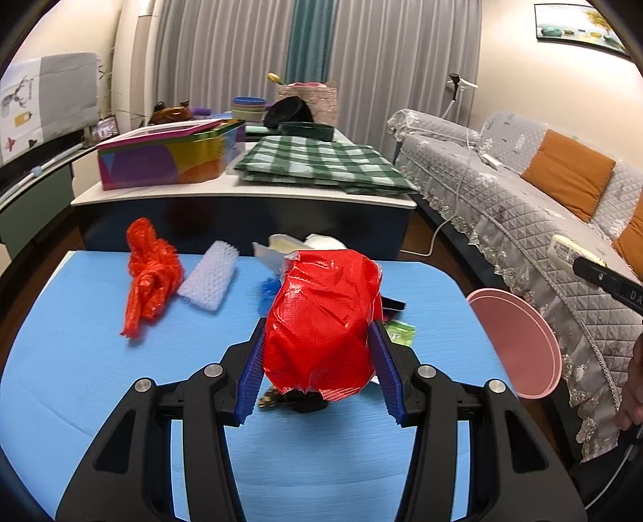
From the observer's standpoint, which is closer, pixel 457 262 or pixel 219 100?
pixel 457 262

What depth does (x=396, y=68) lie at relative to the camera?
153.9cm

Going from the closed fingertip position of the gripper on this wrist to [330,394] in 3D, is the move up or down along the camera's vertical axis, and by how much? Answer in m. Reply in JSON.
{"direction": "down", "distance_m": 0.027}

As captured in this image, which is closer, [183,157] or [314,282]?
[314,282]

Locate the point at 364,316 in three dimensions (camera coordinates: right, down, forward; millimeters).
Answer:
(20, 26, 113)

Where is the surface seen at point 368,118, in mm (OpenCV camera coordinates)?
(395, -1213, 1818)

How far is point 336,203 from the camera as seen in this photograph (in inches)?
12.48

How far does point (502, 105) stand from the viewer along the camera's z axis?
1.27 m

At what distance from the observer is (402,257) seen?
942 mm

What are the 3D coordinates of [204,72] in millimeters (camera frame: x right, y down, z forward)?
(-959, -1546, 1400)

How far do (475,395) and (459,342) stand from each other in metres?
0.24

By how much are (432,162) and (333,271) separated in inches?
49.72

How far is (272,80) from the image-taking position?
2.163 ft

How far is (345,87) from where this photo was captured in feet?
5.41

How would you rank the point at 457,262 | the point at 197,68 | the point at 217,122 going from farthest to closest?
the point at 197,68
the point at 457,262
the point at 217,122

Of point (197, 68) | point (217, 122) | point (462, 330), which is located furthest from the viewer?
point (197, 68)

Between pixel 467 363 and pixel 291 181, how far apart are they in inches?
12.65

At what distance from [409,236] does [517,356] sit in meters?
0.78

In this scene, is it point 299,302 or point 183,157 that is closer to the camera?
point 299,302

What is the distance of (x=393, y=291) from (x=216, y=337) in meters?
0.23

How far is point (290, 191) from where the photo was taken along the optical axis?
0.31m

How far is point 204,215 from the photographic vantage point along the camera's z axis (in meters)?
0.31

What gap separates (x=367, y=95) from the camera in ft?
5.55

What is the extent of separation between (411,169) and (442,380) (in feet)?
4.91

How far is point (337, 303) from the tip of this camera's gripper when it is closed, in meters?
0.03

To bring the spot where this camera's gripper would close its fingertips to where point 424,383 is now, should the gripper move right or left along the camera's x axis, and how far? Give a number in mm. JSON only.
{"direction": "right", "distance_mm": 33}

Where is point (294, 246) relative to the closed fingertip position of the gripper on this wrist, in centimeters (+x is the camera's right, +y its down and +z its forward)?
(-2.5, -4.9, 9.7)
